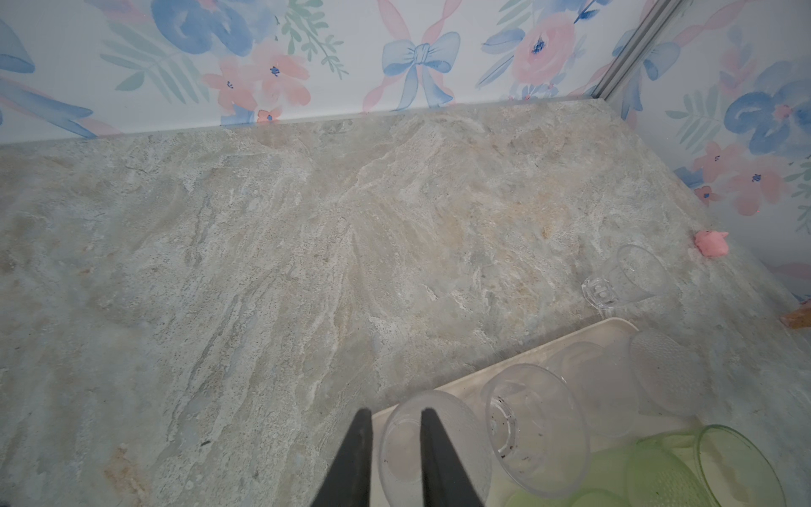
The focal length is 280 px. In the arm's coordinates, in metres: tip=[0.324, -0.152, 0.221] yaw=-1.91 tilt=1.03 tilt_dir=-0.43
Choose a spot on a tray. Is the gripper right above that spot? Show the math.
Tray: at (615, 328)
Where the gripper would land: (364, 441)
Offset right in the picture ~ 0.323 m
Offset up in the picture ~ 0.117 m
Picture right, in the arm's axes = (cos(yaw), sin(yaw)) = (cos(-1.91), sin(-1.91)) = (-0.333, -0.943)
Picture up, in the arm's axes = (-sin(yaw), cos(yaw)) = (0.943, -0.333)
Move = offset right * picture right + offset up * picture up = 0.323 * (-0.333, -0.943) + 0.117 * (0.943, -0.333) = (0.003, -0.344) m
New position = tip + move = (0.324, -0.152) + (0.003, -0.344) = (0.327, -0.496) m
Length of the move = sqrt(0.003**2 + (-0.344)**2) = 0.344 m
Lined up (within 0.02 m)? 0.344 >= 0.02, so no
